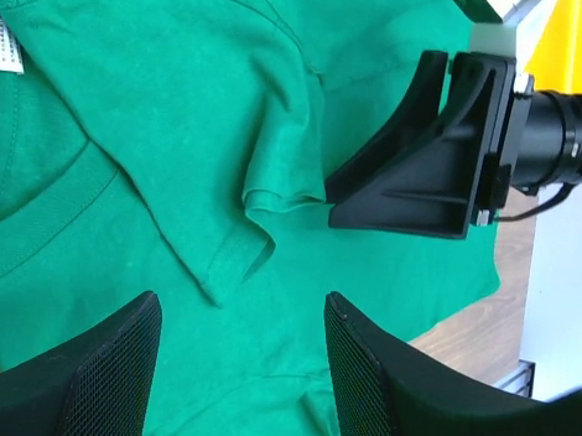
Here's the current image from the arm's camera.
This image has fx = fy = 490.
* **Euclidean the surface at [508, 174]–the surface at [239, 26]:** 17.4 cm
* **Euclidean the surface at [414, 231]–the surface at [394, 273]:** 14.0 cm
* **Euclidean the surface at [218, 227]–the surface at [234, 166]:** 3.5 cm
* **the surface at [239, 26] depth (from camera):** 26.3 cm
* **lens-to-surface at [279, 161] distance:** 27.3 cm
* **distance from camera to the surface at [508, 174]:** 29.1 cm
